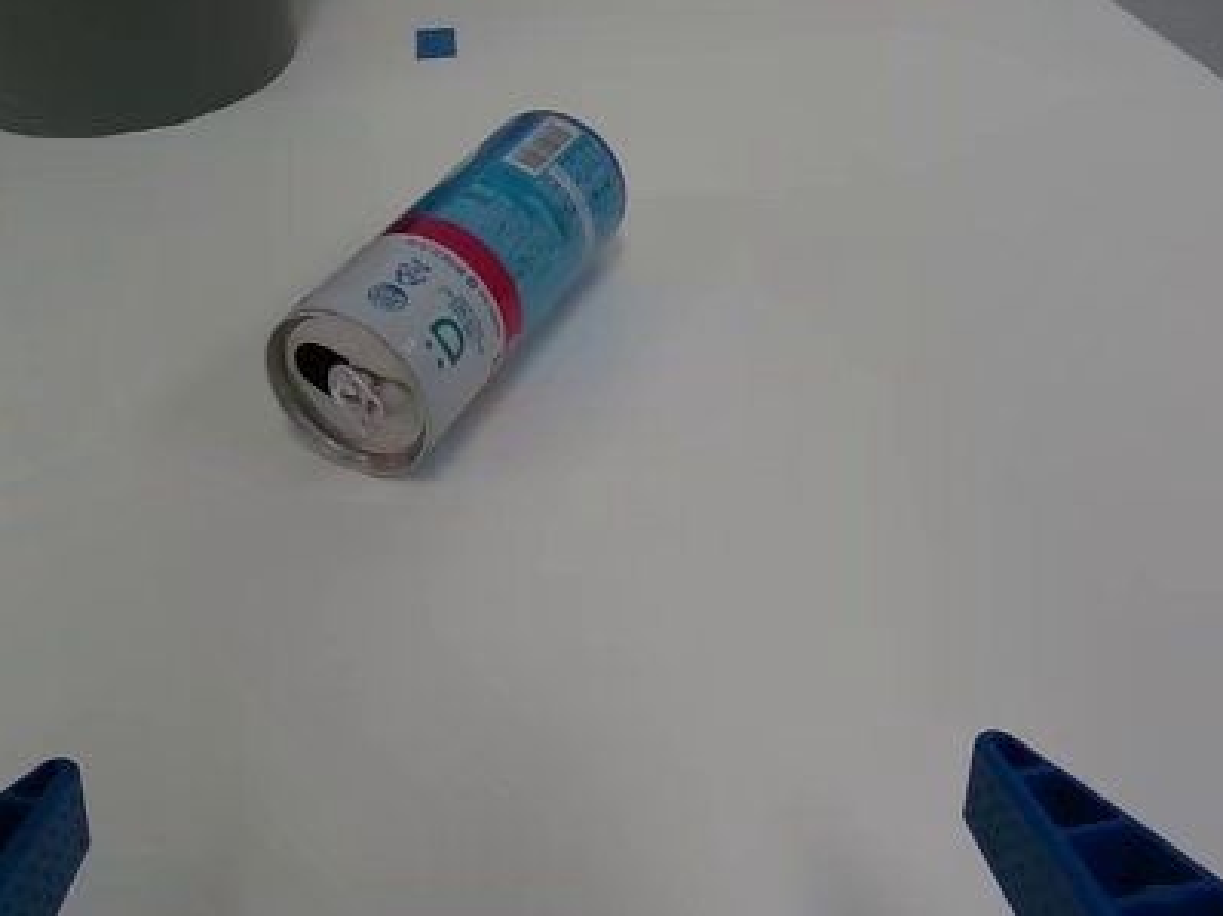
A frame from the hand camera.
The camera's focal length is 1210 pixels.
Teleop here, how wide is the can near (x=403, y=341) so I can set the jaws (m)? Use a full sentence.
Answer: The real-world width of the can near (x=403, y=341) is close to 0.048 meters.
